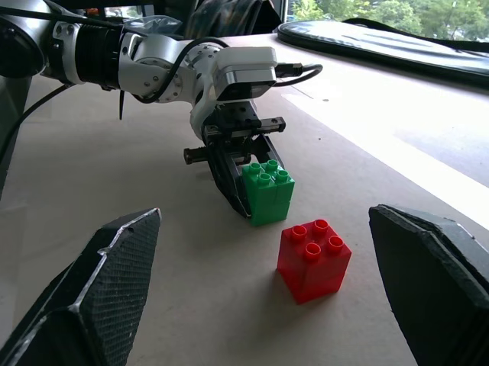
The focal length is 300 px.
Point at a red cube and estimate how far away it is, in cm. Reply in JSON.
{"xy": [315, 255], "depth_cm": 16.6}
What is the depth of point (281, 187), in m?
0.219
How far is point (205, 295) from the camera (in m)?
0.186
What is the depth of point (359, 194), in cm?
26.6
